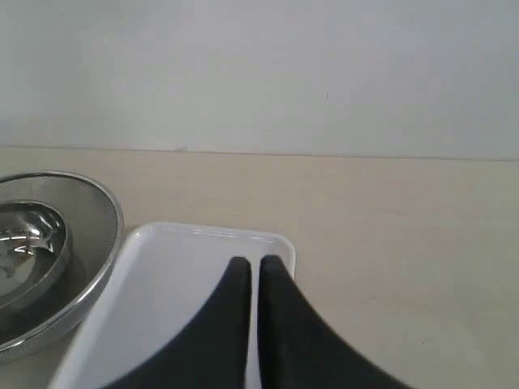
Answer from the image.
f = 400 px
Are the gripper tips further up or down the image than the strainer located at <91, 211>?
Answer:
down
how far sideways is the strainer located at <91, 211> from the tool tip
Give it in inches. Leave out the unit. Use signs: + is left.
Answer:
7
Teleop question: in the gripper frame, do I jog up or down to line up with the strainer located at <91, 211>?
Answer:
down
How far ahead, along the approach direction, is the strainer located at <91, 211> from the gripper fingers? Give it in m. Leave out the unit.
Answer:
0.32
